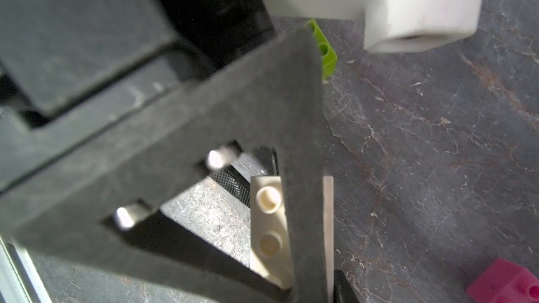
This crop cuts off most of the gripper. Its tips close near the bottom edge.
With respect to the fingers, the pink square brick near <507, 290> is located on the right.
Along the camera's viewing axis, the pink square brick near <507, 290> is 130 mm out.
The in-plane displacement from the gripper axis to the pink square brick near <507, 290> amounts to 130 mm right and 30 mm down.
